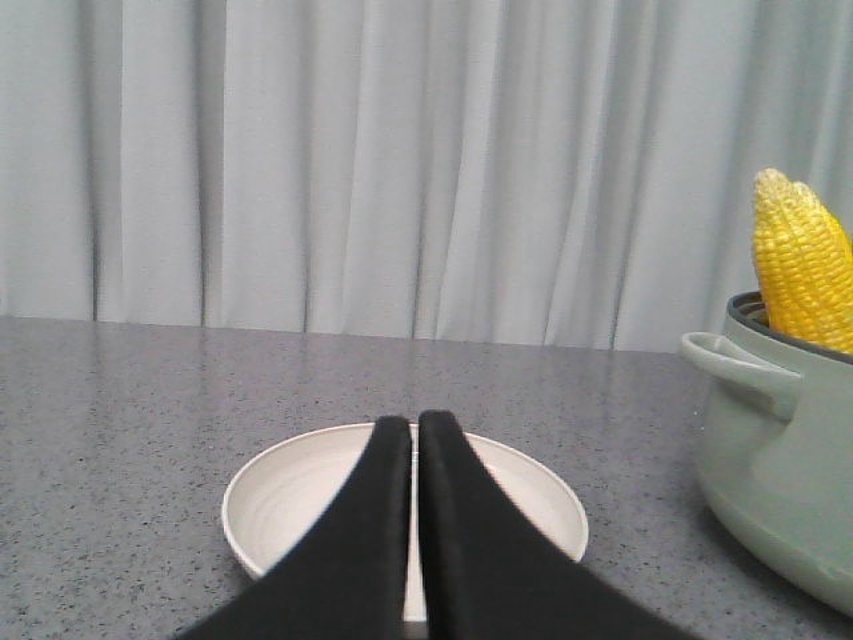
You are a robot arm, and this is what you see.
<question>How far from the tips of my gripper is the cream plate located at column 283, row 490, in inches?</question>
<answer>11.6 inches</answer>
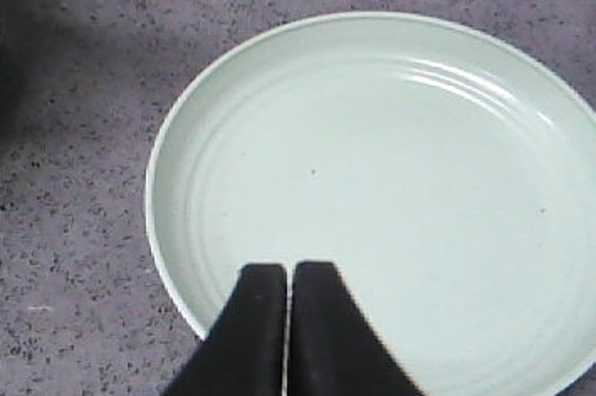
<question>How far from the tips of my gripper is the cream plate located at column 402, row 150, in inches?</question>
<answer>10.1 inches</answer>
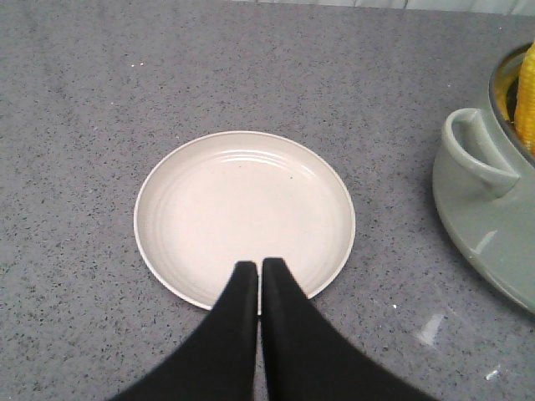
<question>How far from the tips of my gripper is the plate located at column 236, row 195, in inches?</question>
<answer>11.2 inches</answer>
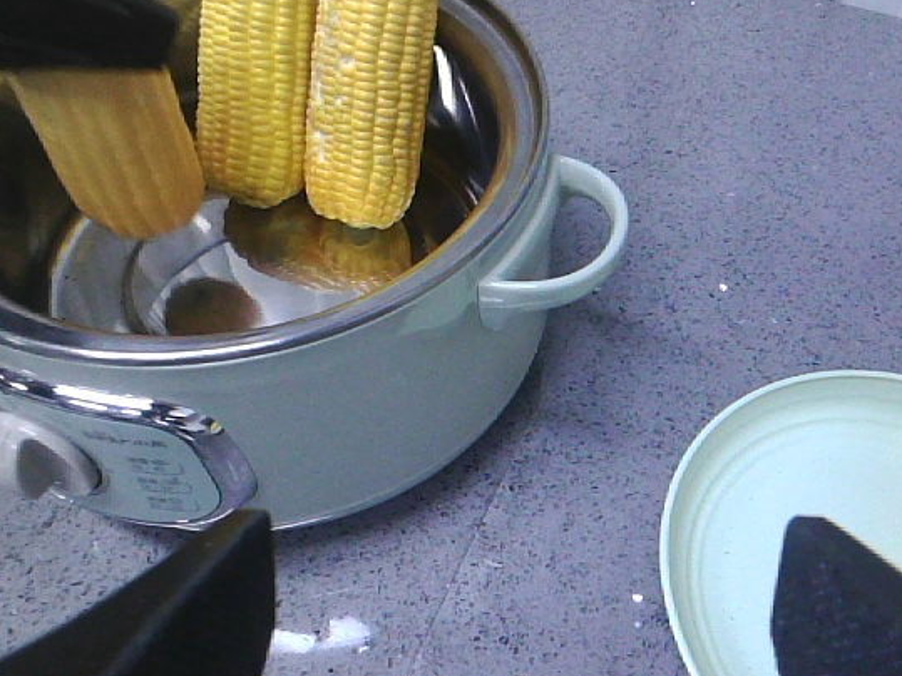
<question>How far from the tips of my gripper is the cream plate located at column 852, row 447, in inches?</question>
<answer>11.4 inches</answer>
